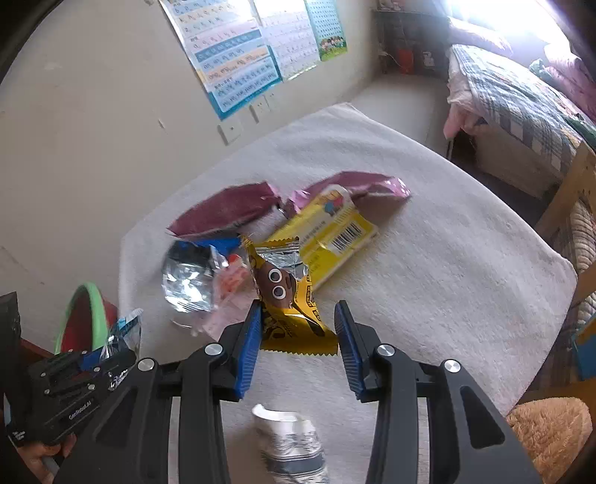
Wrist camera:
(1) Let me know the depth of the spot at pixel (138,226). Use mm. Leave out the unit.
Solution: 367
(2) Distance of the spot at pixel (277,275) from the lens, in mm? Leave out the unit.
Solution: 119
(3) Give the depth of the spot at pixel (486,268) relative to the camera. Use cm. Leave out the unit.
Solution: 17.2
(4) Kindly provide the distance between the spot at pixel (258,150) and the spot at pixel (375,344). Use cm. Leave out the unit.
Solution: 38.2
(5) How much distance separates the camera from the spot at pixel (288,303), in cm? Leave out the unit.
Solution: 11.7
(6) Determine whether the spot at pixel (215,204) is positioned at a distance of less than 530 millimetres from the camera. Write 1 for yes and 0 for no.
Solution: 1
